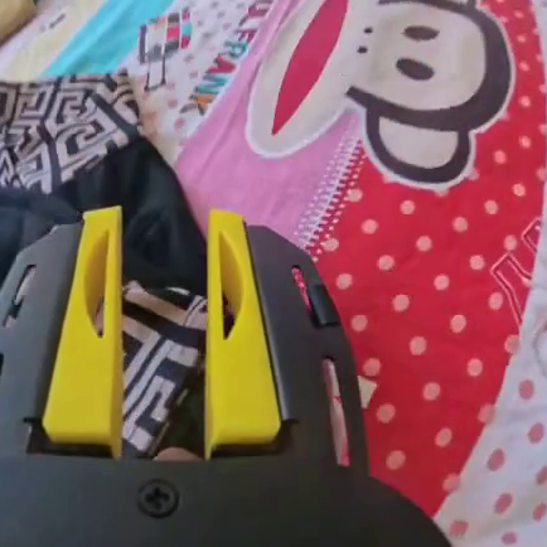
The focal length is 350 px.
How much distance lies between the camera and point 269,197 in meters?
0.199

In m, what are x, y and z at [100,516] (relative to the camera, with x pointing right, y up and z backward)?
(-0.022, -0.037, -0.042)

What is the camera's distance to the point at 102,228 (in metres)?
0.092

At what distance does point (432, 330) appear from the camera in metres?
0.155

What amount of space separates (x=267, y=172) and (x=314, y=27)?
13.5cm

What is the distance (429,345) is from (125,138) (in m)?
0.226

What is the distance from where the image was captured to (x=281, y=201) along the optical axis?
7.71 inches

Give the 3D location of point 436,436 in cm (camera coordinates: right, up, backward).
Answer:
(7.2, -6.8, -13.9)

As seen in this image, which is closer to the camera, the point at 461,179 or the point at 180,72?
the point at 461,179

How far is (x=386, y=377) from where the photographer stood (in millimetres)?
151

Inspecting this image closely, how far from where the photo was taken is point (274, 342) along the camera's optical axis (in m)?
0.080

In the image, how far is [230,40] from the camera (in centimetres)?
25.3

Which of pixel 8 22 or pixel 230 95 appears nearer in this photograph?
pixel 230 95

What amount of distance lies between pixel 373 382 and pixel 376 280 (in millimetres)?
46

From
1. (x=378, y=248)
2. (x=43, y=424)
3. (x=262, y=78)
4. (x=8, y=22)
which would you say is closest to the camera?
(x=43, y=424)

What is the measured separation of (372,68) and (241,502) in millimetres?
241

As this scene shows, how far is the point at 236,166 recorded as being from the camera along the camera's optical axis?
0.211 meters

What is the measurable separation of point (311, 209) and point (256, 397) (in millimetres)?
135

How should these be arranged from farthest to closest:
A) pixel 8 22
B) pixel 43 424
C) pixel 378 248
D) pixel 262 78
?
pixel 8 22 > pixel 262 78 > pixel 378 248 > pixel 43 424

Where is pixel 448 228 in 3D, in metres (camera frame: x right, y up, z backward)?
(0.087, 0.019, -0.169)

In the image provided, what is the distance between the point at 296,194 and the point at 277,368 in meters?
0.136

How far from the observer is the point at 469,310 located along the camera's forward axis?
0.508ft

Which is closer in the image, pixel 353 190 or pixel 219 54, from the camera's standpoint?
pixel 353 190
